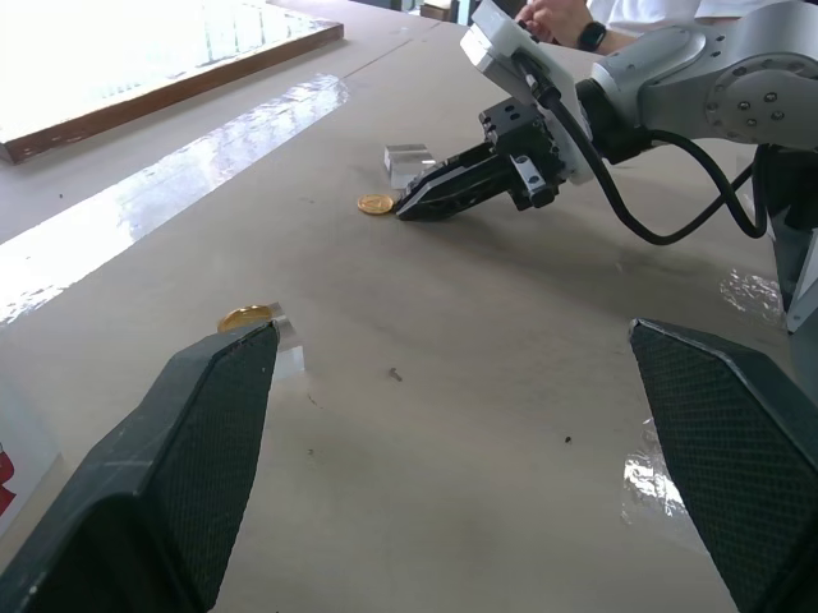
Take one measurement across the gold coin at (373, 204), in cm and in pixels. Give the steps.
True size ≈ 2.2 cm
Edges: (358, 204), (393, 204)
Size in pixels = 393 − 358 = 35 px
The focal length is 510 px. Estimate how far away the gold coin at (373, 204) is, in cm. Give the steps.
Distance = focal length × true size ÷ size in pixels = 510 × 2.2 ÷ 35 = 32.1 cm
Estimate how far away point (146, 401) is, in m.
0.067
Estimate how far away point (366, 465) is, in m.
0.191
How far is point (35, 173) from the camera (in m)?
0.321
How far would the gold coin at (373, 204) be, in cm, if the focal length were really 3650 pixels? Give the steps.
Distance = focal length × true size ÷ size in pixels = 3650 × 2.2 ÷ 35 = 229.4 cm
